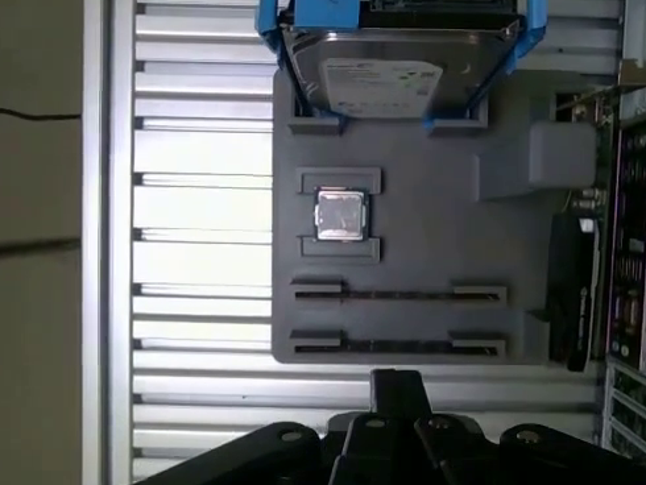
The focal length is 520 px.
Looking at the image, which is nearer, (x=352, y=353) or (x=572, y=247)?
(x=572, y=247)

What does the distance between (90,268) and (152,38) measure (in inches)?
6.61

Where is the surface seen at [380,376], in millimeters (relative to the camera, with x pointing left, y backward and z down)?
(-18, -161, 42)

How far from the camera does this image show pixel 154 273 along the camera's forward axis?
1.249 feet

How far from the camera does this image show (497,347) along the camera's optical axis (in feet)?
1.116

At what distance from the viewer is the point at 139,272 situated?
0.382 meters

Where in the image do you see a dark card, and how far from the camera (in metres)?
[574,291], 0.290 metres

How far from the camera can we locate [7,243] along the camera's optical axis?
0.583 m

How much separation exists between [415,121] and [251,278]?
0.523 ft

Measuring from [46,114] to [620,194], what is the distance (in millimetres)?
1230

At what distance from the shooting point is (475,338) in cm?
35.4

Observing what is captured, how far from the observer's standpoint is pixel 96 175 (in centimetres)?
37.6

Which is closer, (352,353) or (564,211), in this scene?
(564,211)

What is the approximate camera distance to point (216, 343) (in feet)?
1.248

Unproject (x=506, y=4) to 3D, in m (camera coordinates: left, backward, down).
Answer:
(-0.075, -0.207, -0.097)

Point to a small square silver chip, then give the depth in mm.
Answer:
(342, 214), 351 mm

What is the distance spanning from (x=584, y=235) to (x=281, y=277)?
196 millimetres

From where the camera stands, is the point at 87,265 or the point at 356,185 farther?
the point at 87,265

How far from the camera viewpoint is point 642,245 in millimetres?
309

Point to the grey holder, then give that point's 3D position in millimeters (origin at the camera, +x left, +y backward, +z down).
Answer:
[439,187], at (-81, -356, -38)
